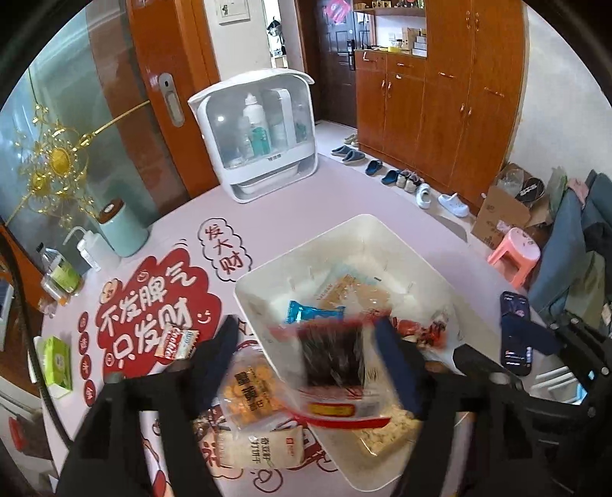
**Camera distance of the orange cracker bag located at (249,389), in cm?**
Approximately 25.6 cm.

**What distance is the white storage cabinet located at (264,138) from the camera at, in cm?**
About 48.8 cm from the camera.

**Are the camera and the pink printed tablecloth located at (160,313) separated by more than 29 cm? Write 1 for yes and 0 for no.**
1

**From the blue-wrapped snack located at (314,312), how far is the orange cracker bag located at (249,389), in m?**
The distance is about 0.133 m.

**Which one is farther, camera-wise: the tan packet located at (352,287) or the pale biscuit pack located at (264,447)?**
My answer is the tan packet.

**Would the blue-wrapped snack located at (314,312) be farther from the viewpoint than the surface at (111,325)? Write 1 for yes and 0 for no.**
0

